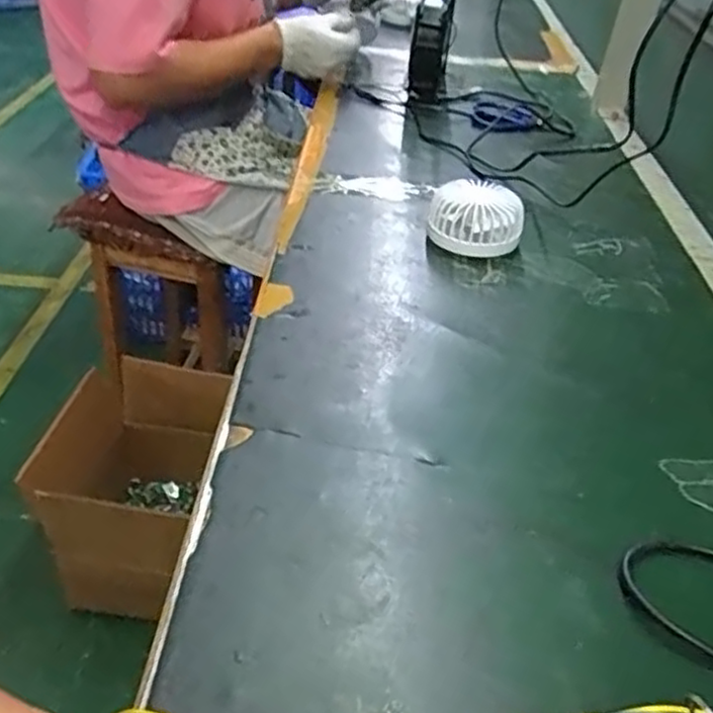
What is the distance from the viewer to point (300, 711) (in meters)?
0.310

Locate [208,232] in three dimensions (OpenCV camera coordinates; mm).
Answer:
(-199, -168, 964)

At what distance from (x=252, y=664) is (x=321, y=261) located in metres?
0.376

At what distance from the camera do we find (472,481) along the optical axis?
426 millimetres

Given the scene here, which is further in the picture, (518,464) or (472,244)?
(472,244)

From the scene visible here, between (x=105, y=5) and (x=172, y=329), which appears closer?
(x=105, y=5)

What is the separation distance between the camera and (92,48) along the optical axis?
2.785ft

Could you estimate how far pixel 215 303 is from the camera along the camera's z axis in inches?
40.90

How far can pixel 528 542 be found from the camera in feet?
1.292

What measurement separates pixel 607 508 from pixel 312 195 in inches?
17.03

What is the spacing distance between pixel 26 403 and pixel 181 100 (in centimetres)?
77.6

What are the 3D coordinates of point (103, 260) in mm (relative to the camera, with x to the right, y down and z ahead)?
(-356, -135, 1010)

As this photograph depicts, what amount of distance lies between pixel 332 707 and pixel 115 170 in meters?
0.827

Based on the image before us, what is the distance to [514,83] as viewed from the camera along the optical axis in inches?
41.05

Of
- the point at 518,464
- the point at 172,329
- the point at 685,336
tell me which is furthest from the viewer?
the point at 172,329

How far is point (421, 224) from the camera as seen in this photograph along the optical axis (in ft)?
2.268

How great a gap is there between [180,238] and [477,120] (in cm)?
43.2

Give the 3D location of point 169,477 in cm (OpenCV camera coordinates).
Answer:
(-32.6, 21.3, 122.9)

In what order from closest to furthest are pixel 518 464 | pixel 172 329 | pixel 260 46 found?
pixel 518 464 < pixel 260 46 < pixel 172 329

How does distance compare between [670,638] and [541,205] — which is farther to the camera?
[541,205]

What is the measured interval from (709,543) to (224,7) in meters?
0.833

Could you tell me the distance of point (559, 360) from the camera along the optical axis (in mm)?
532

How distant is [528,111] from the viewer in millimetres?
957
